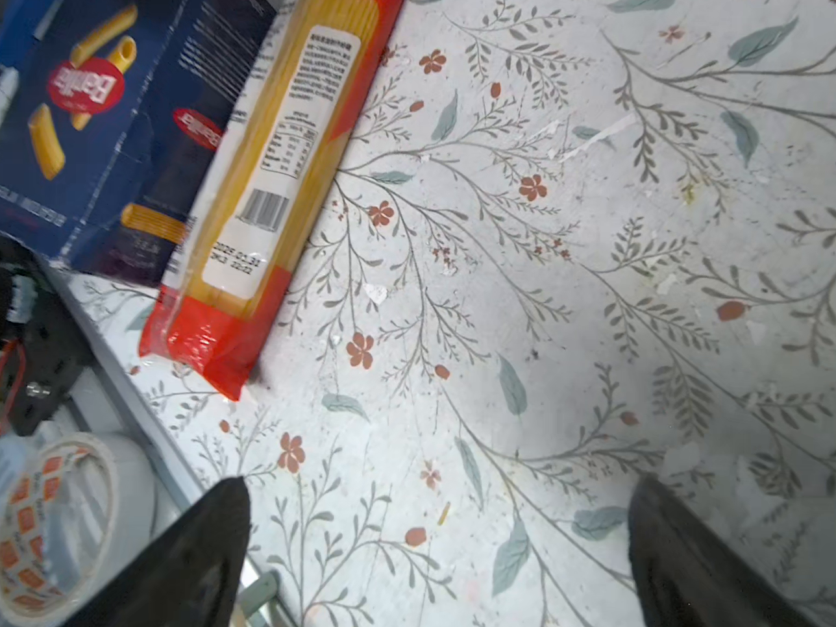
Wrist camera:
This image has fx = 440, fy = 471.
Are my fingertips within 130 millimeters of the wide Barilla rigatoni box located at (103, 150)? No.
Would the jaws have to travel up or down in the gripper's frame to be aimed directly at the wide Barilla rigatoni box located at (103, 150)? Up.
